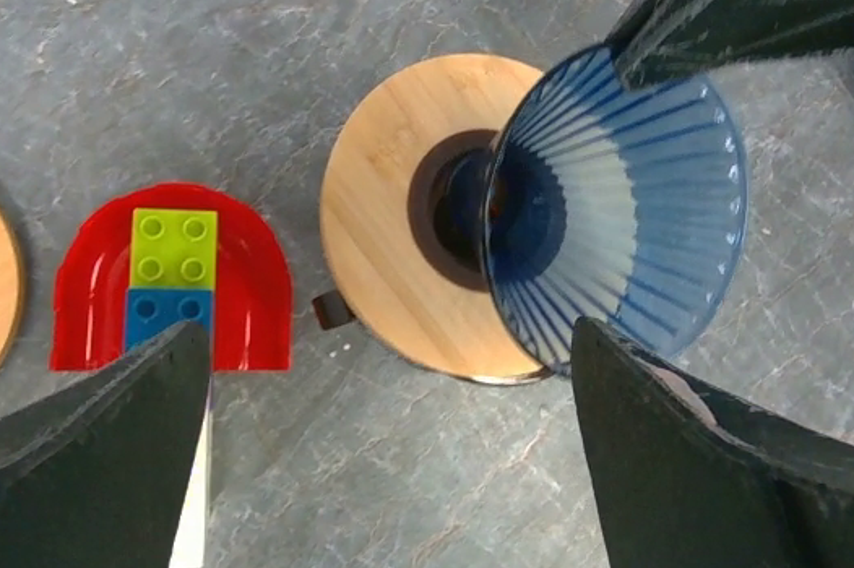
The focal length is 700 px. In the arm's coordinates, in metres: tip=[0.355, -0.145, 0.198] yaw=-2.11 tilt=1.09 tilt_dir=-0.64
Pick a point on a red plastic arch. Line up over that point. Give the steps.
Red plastic arch: pixel (254, 296)
Where the gripper would land: (315, 365)
Error right in the image ≈ -0.029 m
Error up in the image ≈ 0.028 m
Image right, in the arm's axes = (cos(yaw), sin(yaw)) = (cos(-2.11), sin(-2.11)) = (-0.513, -0.858)
Image up, in the arm's axes = (-sin(yaw), cos(yaw)) = (0.858, -0.513)
Move = error right · image right + error up · image up = -0.029 · (-0.513, -0.858) + 0.028 · (0.858, -0.513) = (0.039, 0.011) m
New position = tip + move = (0.355, -0.145) + (0.039, 0.011) = (0.394, -0.134) m
Distance to move = √(0.039² + 0.011²) = 0.041 m
Lined up before the move (within 0.02 m)? 0.041 ≥ 0.02, so no
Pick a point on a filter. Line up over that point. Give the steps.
Filter: pixel (616, 169)
Where the gripper would land: (315, 365)
Error right in the image ≈ 0.088 m
Error up in the image ≈ 0.060 m
Image right, in the arm's axes = (cos(yaw), sin(yaw)) = (cos(-2.11), sin(-2.11)) = (-0.513, -0.858)
Image up, in the arm's axes = (-sin(yaw), cos(yaw)) = (0.858, -0.513)
Move = error right · image right + error up · image up = 0.088 · (-0.513, -0.858) + 0.060 · (0.858, -0.513) = (0.006, -0.106) m
New position = tip + move = (0.355, -0.145) + (0.006, -0.106) = (0.361, -0.251) m
Distance to move = √(0.006² + (-0.106)²) = 0.106 m
Lined up before the move (within 0.02 m)? 0.106 ≥ 0.02, so no
